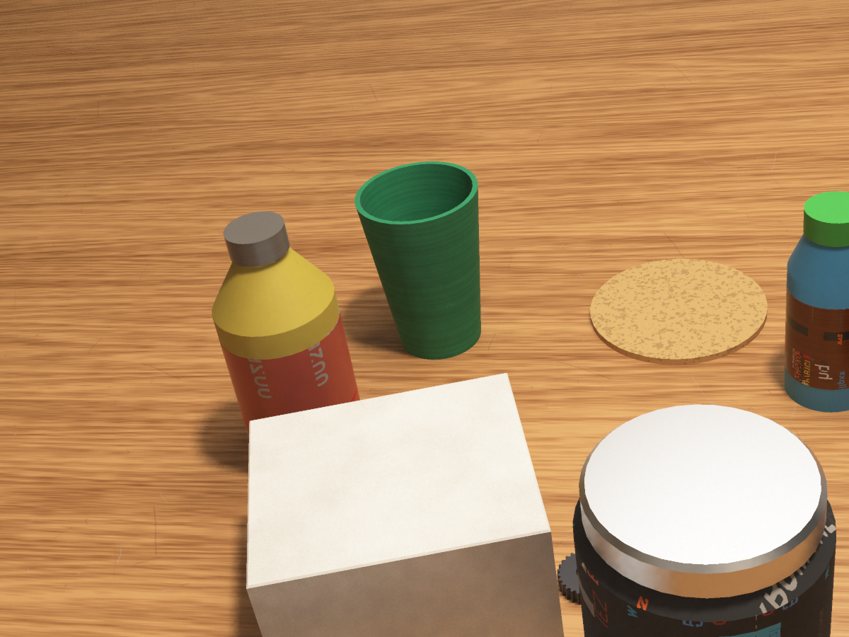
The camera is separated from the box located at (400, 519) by 19.9 in.
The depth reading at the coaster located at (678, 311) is 27.9 in.
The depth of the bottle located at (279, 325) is 23.0 in.
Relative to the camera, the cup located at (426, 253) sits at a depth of 26.0 in.
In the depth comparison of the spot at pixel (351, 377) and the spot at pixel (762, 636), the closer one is the spot at pixel (762, 636).
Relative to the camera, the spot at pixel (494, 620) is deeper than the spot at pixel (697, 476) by 4.3 in.
